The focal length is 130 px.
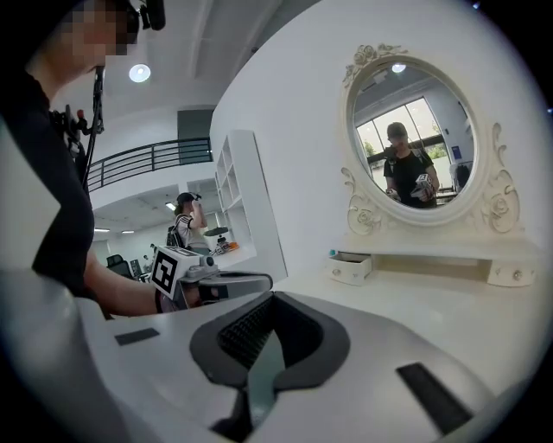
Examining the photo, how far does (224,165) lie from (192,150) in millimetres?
2333

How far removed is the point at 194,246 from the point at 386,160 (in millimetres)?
1691

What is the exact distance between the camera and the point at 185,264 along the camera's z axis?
6.48 inches

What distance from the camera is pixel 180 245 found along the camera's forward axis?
4.127 ft

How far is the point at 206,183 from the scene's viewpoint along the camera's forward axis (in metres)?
3.042

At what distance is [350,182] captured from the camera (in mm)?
500

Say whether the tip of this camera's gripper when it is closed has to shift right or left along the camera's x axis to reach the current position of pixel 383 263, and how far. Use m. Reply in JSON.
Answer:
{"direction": "right", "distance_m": 0.421}

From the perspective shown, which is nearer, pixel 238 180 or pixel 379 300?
pixel 379 300

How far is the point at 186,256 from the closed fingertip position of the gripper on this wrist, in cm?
14.7

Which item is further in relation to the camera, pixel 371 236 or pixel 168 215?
pixel 168 215

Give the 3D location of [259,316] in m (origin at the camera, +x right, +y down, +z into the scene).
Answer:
(-0.012, 0.065, 0.082)

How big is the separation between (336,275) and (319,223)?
39.0 centimetres

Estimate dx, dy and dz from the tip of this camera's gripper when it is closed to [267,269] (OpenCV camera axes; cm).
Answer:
(-7.7, 33.8, 100.8)

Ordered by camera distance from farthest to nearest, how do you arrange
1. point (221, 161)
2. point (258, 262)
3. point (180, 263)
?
point (221, 161) → point (258, 262) → point (180, 263)

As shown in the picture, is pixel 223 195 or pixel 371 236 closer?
pixel 371 236

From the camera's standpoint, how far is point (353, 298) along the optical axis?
30.6 centimetres

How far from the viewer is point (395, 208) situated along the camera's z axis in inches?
14.49

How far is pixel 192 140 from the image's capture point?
2.755 metres

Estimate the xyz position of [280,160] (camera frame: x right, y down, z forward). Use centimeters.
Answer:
(2.5, -47.7, 90.3)

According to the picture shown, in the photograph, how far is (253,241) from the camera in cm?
106.9

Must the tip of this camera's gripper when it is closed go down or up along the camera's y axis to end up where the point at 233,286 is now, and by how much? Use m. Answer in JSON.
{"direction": "down", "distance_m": 0.028}

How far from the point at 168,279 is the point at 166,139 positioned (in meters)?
4.285

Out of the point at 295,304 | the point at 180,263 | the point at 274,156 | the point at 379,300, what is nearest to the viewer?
the point at 295,304

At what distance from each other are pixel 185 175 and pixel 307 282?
11.389 ft

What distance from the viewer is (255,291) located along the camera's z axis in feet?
0.548

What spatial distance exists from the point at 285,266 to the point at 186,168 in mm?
3232

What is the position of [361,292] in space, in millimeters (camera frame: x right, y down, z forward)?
(247, 198, 317)
